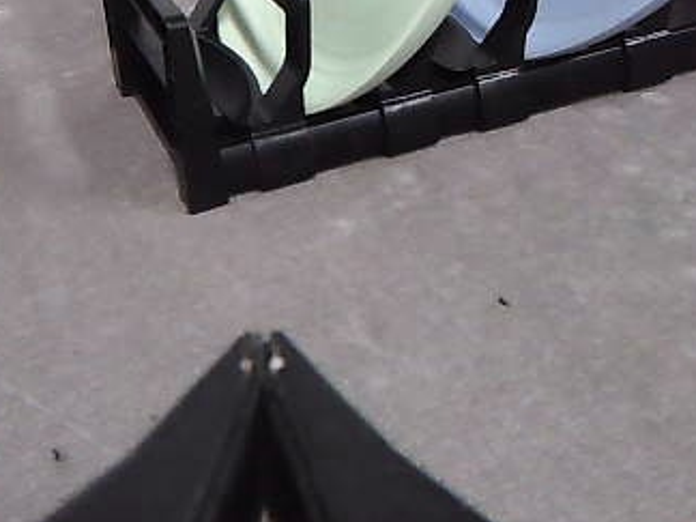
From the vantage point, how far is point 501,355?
30.3 centimetres

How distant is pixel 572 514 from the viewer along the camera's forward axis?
0.259 metres

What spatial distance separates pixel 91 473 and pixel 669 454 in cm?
15.5

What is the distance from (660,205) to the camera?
1.187ft

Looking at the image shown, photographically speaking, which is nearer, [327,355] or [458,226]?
[327,355]

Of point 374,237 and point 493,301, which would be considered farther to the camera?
point 374,237

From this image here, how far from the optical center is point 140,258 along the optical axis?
34.2 centimetres

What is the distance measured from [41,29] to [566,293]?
0.317m

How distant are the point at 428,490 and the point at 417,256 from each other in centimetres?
25.1

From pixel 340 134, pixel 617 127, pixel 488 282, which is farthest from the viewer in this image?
pixel 617 127

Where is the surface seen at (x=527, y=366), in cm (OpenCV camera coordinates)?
(5.3, 3.1, 30.0)

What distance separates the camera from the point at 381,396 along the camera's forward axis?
29.0cm

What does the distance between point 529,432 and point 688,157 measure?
160 millimetres

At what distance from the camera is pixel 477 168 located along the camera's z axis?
15.15 inches

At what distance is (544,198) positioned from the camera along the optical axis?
1.205 ft

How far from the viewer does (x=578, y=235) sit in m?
0.349

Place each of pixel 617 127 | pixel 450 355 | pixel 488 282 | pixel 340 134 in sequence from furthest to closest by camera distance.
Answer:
pixel 617 127, pixel 340 134, pixel 488 282, pixel 450 355

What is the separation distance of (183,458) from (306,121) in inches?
11.39

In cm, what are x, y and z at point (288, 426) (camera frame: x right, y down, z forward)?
(-0.6, 1.7, 10.3)

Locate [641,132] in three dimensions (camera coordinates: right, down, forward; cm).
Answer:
(11.7, -5.2, 40.2)

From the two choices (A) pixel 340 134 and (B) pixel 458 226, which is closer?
(B) pixel 458 226

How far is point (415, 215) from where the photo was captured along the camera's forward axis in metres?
0.361

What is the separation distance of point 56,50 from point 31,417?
0.821 ft
